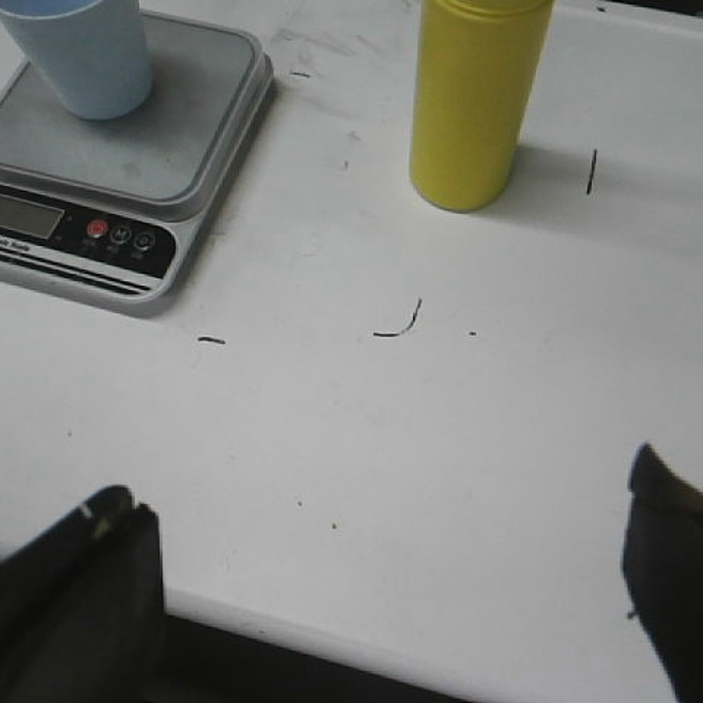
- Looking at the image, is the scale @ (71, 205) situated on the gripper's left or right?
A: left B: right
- A
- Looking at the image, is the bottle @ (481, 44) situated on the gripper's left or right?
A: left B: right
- B
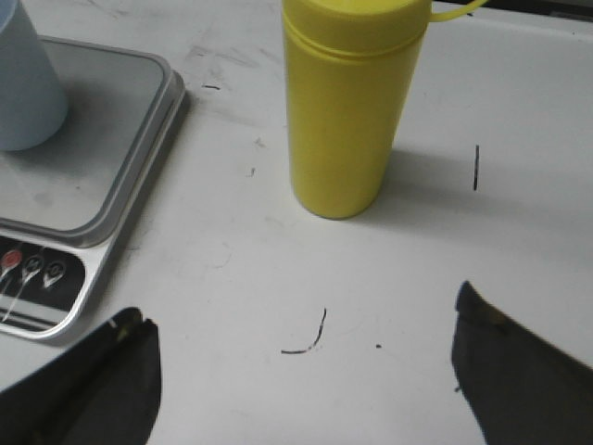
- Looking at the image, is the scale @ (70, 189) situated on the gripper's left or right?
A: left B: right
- A
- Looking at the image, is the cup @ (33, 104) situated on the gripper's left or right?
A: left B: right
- A
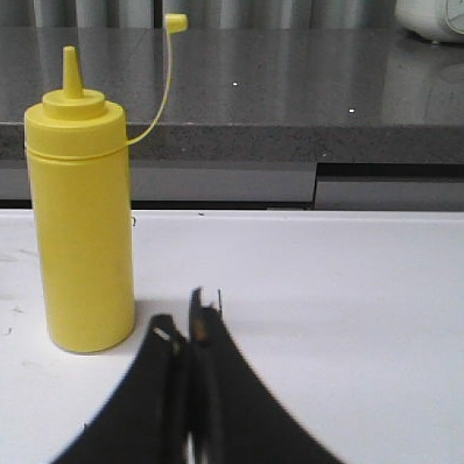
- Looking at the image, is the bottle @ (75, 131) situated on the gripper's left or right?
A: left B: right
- A
